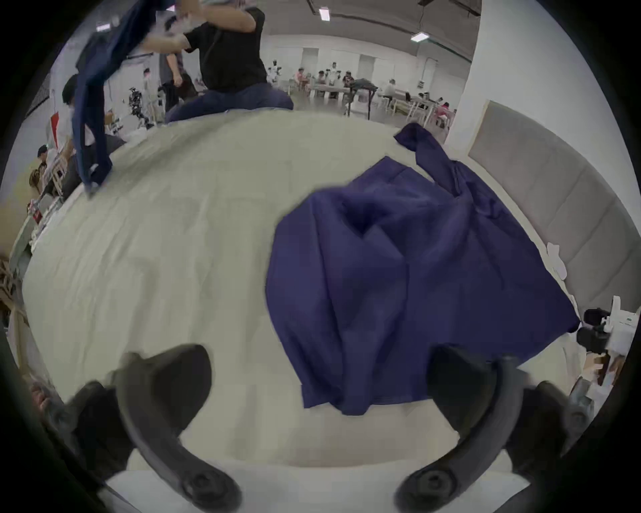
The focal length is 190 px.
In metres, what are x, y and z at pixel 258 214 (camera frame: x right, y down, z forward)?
(-0.081, -0.055, 0.233)

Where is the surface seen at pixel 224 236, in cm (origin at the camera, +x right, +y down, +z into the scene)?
(-11.4, -2.4, 20.7)

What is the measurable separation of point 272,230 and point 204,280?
0.314 feet

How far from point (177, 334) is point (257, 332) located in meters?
0.087

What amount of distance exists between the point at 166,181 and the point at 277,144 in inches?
10.13

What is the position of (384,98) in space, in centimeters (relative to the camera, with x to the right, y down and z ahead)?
(228.1, -567.6, 496.2)

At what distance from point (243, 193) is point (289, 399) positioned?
10.45 inches

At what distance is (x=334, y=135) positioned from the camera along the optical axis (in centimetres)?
47.2

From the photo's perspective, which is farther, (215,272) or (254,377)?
(215,272)

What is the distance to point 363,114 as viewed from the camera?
2.262m

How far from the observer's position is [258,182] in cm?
27.7

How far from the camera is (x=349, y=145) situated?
42.5 cm

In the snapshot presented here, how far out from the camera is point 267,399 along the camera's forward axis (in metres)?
0.127

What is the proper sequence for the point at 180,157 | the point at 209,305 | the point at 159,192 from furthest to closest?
the point at 180,157, the point at 159,192, the point at 209,305

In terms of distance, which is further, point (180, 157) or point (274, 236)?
point (180, 157)

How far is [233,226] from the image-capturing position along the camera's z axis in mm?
217

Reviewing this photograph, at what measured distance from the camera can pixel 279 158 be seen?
33.7cm

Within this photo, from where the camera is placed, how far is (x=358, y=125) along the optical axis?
60.9 cm

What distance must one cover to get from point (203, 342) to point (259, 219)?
6.13 inches

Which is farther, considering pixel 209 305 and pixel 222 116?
pixel 222 116

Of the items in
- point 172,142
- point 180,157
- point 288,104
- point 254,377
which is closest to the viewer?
point 254,377

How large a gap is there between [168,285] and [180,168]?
0.291 m

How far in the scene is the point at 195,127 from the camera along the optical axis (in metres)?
0.527
